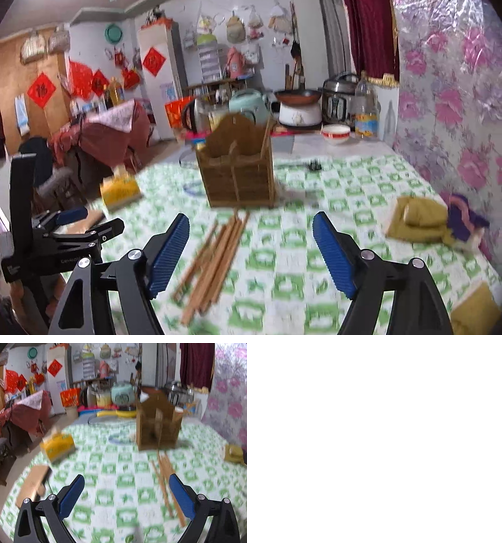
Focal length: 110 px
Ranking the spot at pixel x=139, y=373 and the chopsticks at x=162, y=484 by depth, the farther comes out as the spot at pixel x=139, y=373.
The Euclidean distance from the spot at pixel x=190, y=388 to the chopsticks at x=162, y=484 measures 82.9 cm.
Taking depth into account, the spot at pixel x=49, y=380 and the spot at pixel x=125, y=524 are 279.0 cm apart.
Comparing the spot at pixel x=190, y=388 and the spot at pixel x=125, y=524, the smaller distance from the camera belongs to the spot at pixel x=125, y=524.
